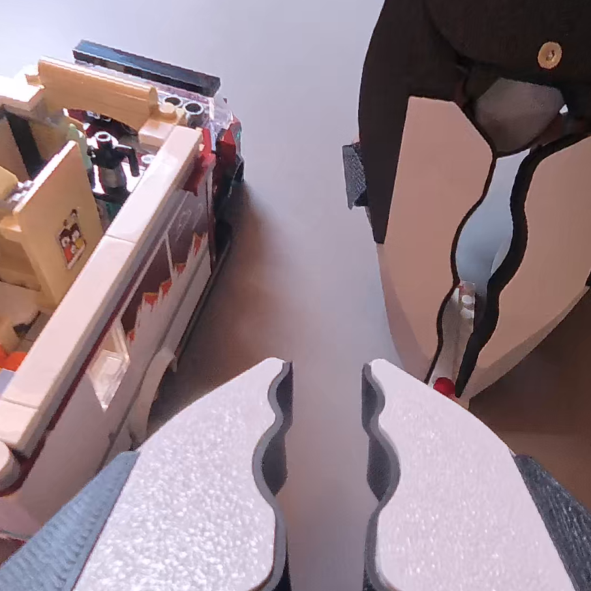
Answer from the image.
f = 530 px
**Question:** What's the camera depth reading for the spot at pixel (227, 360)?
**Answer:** 19.6 cm from the camera.

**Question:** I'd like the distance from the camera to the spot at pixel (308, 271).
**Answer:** Estimated at 23.0 cm.

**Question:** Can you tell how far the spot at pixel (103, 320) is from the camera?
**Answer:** It's about 12.5 cm away.

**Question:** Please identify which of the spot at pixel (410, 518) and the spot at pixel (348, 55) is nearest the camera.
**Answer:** It's the spot at pixel (410, 518).

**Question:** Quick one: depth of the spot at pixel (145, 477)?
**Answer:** 8.6 cm or so.

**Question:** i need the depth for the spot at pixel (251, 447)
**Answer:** Roughly 9.3 cm.

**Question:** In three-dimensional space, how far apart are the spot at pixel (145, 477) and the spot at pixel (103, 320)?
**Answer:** 4.9 cm

